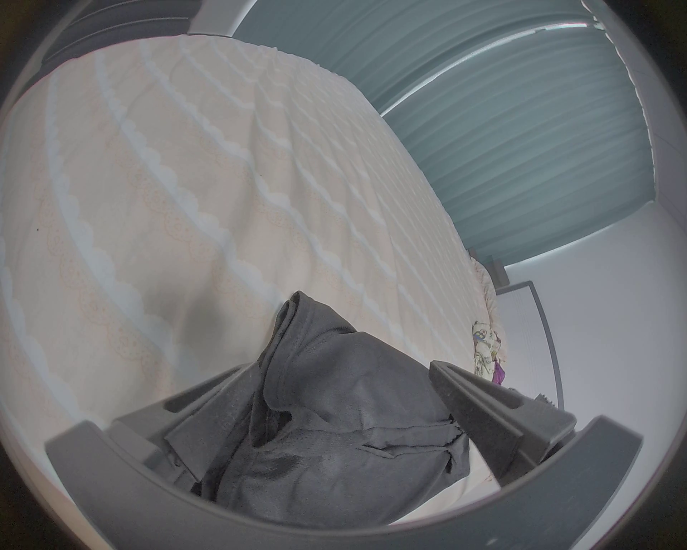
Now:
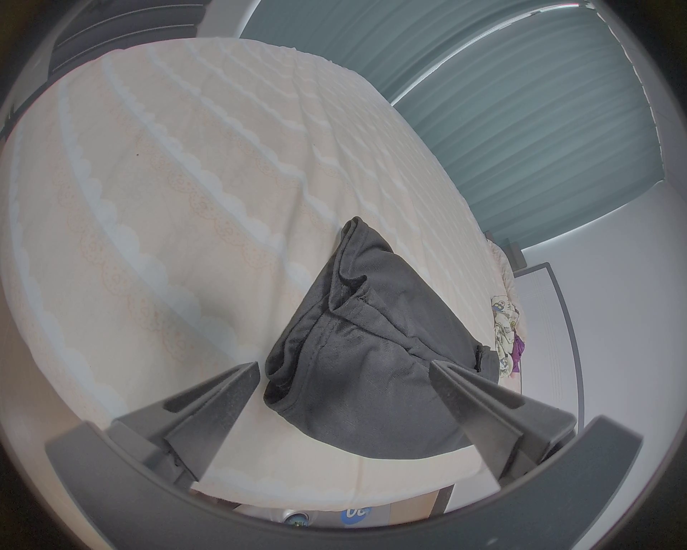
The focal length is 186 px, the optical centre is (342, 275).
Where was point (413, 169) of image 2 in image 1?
[396, 191]
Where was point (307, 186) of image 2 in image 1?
[234, 249]
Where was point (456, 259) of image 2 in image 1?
[437, 295]
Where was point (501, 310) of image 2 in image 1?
[483, 340]
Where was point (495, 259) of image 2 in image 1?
[479, 277]
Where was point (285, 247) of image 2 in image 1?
[195, 355]
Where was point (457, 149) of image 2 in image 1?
[446, 164]
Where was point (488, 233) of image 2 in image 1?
[472, 249]
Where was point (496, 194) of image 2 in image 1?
[483, 211]
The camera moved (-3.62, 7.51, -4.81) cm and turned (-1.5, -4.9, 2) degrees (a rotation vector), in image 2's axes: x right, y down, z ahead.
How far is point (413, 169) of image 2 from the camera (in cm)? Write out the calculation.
In image 1: (396, 191)
Lens distortion: too large to triangulate
Depth by eye ≈ 49.3 cm
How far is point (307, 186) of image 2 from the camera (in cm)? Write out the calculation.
In image 1: (234, 249)
Lens distortion: too large to triangulate
Depth by eye ≈ 18.8 cm
